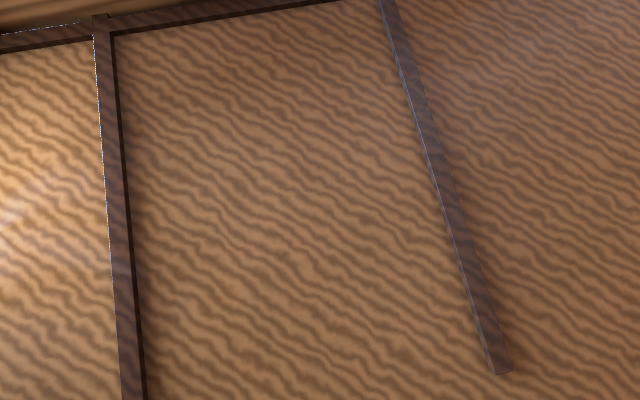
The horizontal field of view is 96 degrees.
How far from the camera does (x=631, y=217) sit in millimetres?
835

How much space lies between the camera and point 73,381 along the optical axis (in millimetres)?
706

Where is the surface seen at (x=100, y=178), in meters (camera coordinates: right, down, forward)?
(-0.617, -0.060, 0.809)

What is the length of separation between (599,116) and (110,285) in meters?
1.508

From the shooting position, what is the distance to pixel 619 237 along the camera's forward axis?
2.697ft

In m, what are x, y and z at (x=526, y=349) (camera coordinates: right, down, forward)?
(0.541, 0.392, 0.754)

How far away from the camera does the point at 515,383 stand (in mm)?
737

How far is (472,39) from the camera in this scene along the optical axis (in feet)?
3.081

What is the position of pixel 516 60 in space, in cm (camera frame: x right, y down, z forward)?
(63.4, -45.0, 92.8)

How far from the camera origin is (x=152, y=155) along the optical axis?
32.56 inches

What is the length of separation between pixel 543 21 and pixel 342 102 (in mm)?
746

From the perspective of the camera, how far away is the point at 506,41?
942mm

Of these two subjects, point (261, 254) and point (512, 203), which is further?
point (512, 203)

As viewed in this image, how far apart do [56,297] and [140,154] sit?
0.425 meters

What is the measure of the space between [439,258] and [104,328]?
0.896m

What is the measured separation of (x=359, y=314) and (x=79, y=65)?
1105 millimetres

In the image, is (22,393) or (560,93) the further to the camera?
(560,93)

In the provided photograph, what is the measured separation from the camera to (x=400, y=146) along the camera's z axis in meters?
0.857

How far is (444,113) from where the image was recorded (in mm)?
883

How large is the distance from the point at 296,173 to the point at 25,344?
0.807 m

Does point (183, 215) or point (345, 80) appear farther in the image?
point (345, 80)
